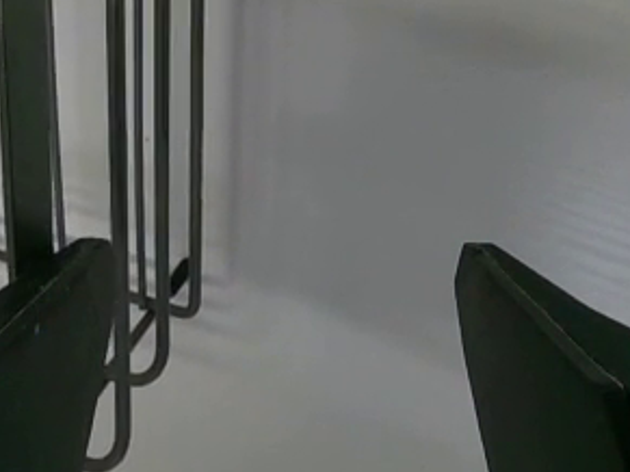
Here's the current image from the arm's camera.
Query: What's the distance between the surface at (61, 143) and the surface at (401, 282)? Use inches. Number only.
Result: 4.6
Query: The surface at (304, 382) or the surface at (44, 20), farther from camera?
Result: surface at (304, 382)
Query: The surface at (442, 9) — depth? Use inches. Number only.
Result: 8.1
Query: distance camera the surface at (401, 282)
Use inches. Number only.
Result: 9.4
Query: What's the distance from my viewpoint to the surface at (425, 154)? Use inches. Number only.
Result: 8.7
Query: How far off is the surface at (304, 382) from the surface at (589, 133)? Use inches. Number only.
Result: 4.6
